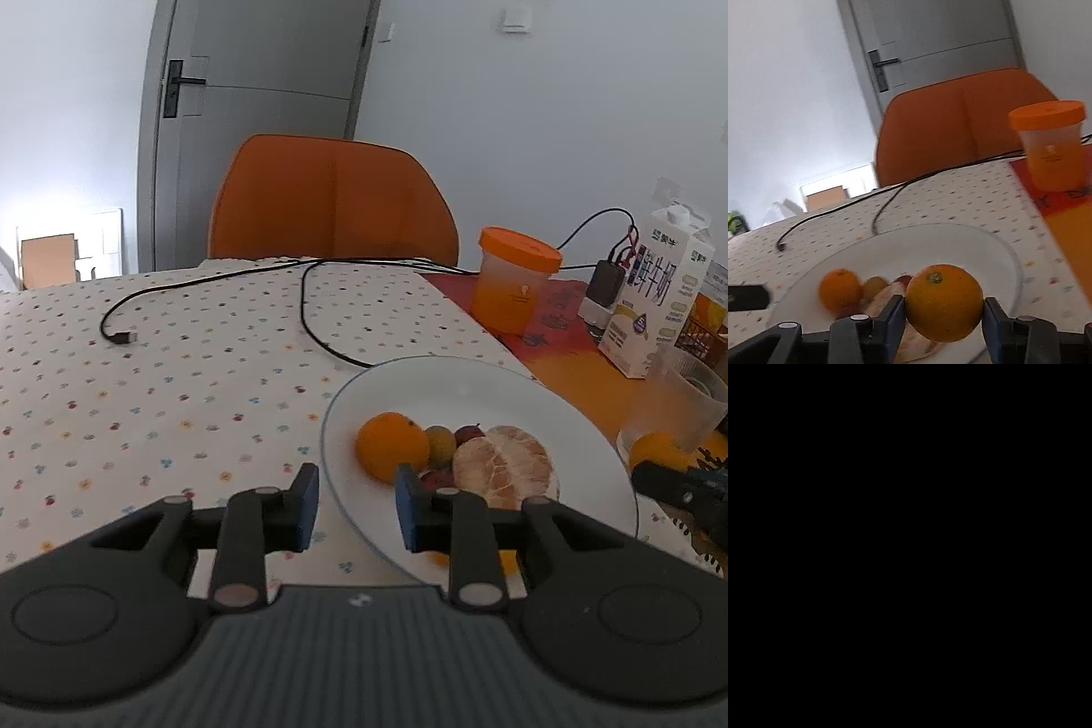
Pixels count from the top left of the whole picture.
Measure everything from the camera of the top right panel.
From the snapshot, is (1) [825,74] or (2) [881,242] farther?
(1) [825,74]

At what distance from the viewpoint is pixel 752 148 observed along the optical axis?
72.02 inches

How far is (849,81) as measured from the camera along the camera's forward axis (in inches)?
67.67

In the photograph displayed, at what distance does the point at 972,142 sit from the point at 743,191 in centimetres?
164.1

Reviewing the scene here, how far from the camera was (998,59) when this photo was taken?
1657mm

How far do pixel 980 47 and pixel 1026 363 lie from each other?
178.6cm

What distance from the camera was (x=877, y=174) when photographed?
764mm

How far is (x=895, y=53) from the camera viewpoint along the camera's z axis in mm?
1663

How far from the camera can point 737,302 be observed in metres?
0.177

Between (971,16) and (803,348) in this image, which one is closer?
(803,348)

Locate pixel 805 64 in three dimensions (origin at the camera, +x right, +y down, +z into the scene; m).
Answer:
(-0.579, -0.652, 1.689)

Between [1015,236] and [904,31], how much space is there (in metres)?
1.572

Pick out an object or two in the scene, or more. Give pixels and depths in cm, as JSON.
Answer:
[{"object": "plate", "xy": [980, 254], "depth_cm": 26.3}]

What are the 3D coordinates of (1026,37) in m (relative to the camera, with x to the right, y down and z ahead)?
(0.567, -0.761, 1.511)

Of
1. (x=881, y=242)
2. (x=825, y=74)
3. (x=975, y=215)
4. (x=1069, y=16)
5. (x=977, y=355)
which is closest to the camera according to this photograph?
(x=977, y=355)

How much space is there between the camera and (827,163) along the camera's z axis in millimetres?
1854

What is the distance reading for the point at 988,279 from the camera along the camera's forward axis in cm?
23.6

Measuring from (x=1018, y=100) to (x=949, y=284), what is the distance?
72.3 cm
